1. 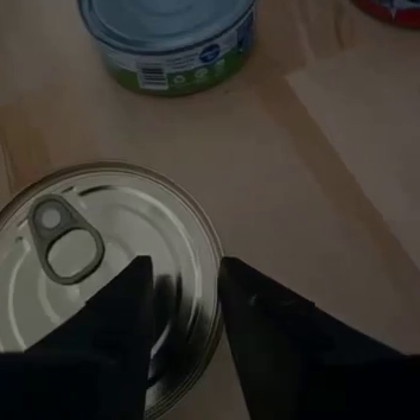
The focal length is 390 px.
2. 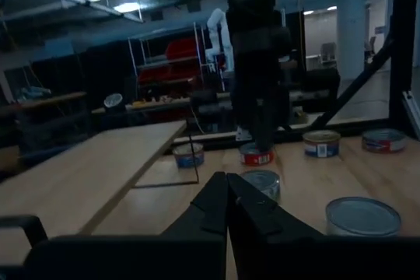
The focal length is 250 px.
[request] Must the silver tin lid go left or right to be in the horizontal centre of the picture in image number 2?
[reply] Left
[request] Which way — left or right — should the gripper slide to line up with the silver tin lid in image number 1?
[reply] Left
